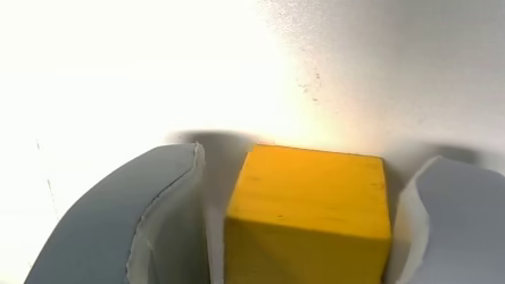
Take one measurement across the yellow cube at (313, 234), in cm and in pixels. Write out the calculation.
True size ≈ 4.0 cm
Edges: (224, 234), (390, 234)
Apparent size = 390 - 224 = 166 px
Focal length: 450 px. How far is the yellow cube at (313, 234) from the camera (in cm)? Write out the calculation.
Depth = focal length * true size / apparent size = 450 * 4.0 / 166 = 10.8 cm
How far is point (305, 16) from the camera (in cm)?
11.8
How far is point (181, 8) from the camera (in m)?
0.126
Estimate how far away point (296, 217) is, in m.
0.110
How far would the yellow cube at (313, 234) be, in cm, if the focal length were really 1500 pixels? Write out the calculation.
Depth = focal length * true size / apparent size = 1500 * 4.0 / 166 = 36.1 cm
